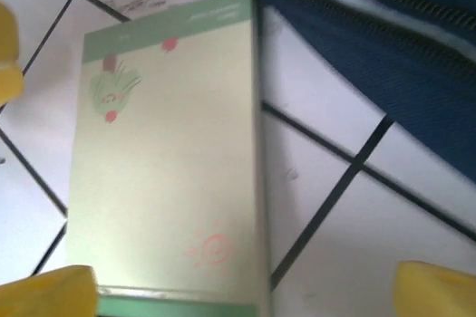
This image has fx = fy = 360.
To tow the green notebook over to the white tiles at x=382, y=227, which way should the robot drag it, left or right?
right
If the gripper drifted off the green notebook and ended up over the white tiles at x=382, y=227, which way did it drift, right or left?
right
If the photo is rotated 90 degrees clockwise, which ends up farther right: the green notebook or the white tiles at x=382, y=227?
the green notebook
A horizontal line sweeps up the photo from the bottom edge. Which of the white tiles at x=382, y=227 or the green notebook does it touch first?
the white tiles
